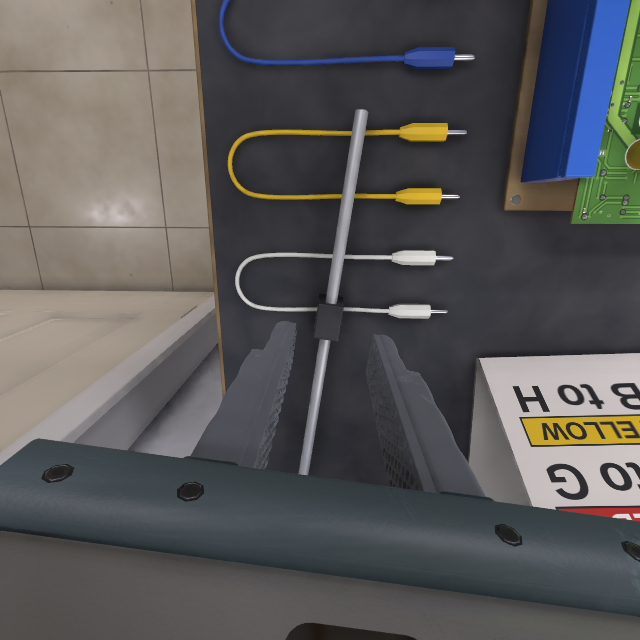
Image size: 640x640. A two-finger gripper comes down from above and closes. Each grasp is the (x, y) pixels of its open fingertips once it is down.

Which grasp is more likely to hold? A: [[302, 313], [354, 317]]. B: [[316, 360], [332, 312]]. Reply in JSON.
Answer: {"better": "A", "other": "too_narrow"}

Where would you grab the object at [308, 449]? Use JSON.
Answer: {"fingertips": [[302, 309], [355, 315]]}

